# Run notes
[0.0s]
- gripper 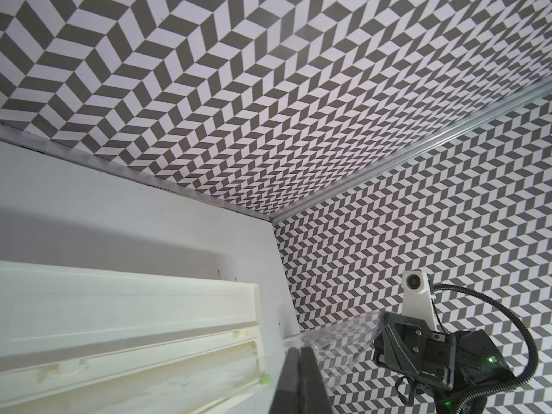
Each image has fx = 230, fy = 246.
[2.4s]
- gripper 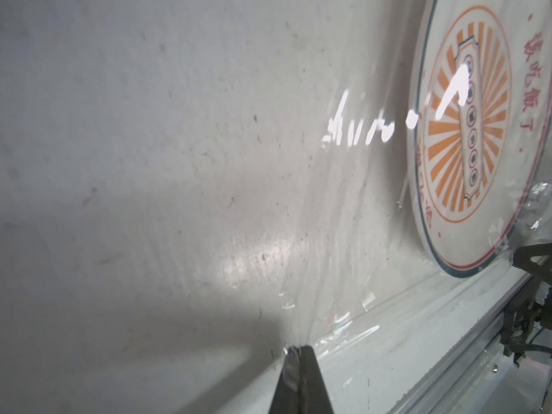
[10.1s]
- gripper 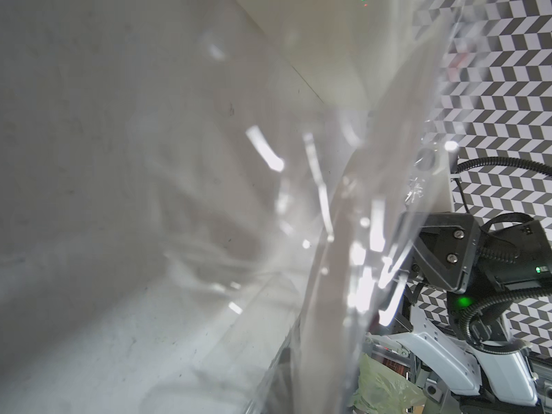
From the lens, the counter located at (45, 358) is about 3.0 inches away.
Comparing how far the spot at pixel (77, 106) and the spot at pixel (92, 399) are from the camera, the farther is the spot at pixel (92, 399).
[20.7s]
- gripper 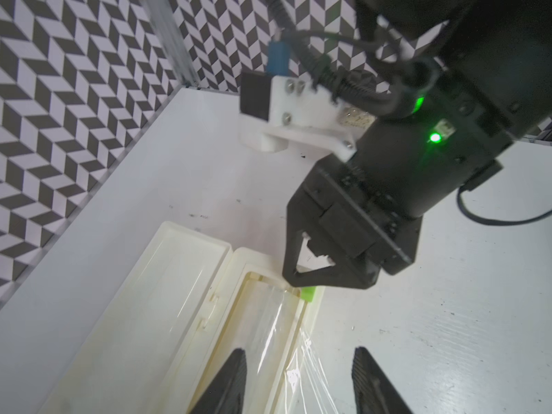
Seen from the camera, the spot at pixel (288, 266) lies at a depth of 7.4 inches.
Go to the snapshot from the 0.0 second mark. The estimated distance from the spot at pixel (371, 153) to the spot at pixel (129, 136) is 23.8 inches.
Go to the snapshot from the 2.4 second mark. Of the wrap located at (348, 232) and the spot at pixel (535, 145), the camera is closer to the wrap located at (348, 232).
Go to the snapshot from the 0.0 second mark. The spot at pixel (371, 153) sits 26.9 inches from the camera.
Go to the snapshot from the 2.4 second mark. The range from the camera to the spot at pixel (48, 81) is 1.8 inches.
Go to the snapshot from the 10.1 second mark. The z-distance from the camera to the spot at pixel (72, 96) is 2.8 inches.
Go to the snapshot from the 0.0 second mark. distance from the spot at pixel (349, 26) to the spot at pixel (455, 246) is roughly 23.8 inches
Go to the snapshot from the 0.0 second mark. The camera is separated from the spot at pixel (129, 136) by 15.0 inches.
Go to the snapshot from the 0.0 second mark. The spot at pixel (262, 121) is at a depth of 17.4 inches.
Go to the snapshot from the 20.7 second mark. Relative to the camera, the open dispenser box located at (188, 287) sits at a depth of 10.9 inches.
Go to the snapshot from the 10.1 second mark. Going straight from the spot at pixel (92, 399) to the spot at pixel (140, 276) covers 1.9 inches.
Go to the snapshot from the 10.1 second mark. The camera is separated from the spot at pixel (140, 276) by 4.1 inches.
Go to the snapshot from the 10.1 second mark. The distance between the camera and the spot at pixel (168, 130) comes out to 4.1 inches.
